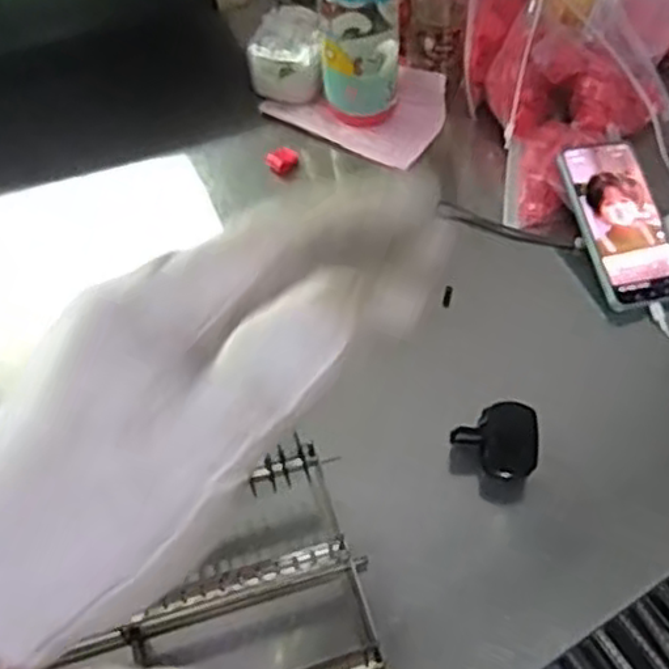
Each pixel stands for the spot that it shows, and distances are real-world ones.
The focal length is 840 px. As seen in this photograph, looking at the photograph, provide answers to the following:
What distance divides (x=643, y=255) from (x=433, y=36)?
30.4 cm

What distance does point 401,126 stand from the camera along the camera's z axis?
88.9 centimetres

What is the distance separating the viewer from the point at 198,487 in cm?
18.0

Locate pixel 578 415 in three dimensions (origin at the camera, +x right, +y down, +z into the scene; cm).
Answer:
(35.1, 11.8, 117.4)

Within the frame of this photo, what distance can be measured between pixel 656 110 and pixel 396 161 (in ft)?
0.864

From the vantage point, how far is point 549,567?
3.881ft

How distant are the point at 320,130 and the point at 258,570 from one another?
0.509 m

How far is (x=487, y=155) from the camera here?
35.09 inches

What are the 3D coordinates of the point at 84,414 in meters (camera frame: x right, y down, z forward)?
(-0.052, 0.018, 0.184)

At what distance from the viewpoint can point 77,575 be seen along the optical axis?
187mm

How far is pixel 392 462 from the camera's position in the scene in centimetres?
115.0

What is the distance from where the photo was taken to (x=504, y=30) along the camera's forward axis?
2.730 feet

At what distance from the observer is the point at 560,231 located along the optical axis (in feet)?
2.574

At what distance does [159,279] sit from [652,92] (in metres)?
0.769

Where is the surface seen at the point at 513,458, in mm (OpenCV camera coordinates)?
(155, 108, 705)

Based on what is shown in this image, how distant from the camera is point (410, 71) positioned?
2.888 ft

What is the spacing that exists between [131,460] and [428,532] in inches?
40.60
